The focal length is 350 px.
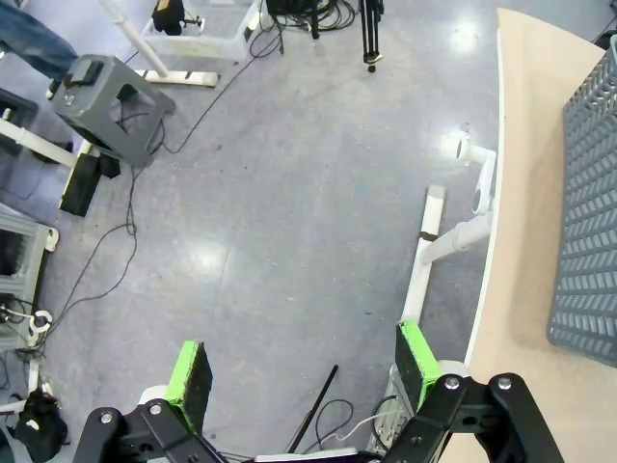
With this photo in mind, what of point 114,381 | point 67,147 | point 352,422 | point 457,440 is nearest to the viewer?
point 457,440

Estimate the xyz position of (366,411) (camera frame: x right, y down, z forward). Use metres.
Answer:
(0.201, 0.618, 1.093)

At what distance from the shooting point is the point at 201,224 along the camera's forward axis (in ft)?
4.173

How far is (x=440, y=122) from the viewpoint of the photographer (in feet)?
4.031

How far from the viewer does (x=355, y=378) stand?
3.665 feet

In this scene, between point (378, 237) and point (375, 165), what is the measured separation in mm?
264

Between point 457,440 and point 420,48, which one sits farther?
point 420,48

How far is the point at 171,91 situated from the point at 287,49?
21.75 inches

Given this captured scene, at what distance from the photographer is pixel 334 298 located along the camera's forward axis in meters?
1.170

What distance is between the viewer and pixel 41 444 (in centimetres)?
107.3

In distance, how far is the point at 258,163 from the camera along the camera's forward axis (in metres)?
1.283

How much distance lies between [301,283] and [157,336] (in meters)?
0.602

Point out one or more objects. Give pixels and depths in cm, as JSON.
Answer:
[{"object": "basket wall", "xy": [587, 222], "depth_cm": 24.2}]

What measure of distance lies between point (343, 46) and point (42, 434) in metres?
2.262

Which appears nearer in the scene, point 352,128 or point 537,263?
point 537,263

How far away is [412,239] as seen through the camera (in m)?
1.172

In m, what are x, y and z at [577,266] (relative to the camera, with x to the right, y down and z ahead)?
(0.244, 0.030, 0.248)

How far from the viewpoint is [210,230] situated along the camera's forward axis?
1263mm
